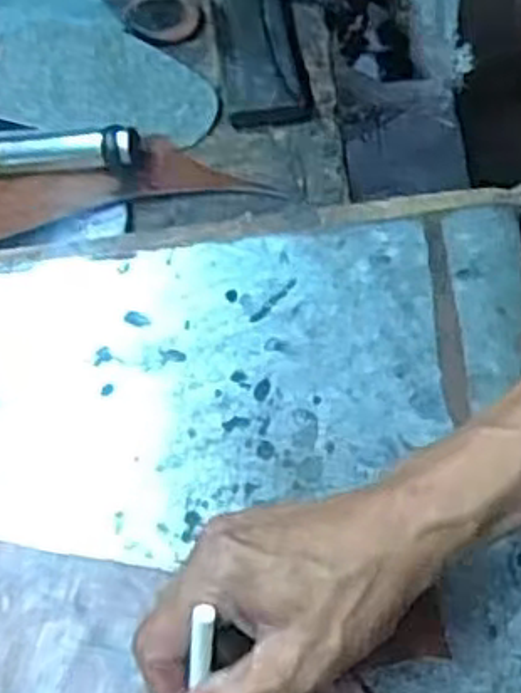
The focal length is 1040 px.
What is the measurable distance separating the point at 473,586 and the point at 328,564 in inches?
4.06

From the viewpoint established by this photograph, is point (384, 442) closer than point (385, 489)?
No

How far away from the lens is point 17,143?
682mm

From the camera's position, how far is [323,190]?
65.0cm

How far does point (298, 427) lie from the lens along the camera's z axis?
21.01 inches

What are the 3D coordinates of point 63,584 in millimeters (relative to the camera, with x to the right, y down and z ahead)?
(-91, 110, 508)

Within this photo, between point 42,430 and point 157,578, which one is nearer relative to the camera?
point 157,578

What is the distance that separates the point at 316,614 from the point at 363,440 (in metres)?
0.137

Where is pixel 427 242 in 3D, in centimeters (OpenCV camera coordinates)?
(9.2, -5.7, 56.6)

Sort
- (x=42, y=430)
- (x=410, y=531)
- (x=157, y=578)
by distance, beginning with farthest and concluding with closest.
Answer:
1. (x=42, y=430)
2. (x=157, y=578)
3. (x=410, y=531)

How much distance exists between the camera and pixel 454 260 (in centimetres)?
56.3

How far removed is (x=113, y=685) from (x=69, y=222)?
11.11 inches

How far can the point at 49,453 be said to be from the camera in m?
0.550

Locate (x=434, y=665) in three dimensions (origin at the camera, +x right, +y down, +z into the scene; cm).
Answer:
(7.7, 14.0, 46.2)

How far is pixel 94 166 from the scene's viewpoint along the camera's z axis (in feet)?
2.181

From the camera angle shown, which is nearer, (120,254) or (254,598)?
(254,598)

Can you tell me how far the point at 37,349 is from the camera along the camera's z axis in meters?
0.582

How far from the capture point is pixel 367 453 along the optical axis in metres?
0.520

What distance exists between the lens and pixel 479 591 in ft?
1.553

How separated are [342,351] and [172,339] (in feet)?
0.305

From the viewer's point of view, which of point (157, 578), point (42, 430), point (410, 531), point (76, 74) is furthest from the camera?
point (76, 74)

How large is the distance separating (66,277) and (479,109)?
1340 mm

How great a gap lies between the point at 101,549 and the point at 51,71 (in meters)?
0.347
